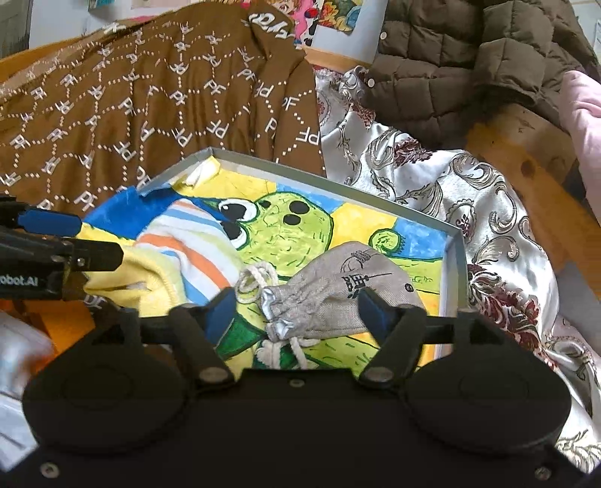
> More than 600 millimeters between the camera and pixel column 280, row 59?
no
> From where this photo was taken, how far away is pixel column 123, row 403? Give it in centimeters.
around 4.2 centimeters
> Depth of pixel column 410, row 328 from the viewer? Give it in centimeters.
around 8.1 centimeters
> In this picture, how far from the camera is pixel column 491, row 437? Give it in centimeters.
around 3.4 centimeters
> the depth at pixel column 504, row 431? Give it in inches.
around 1.3 inches
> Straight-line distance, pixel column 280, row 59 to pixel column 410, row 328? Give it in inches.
around 16.4 inches
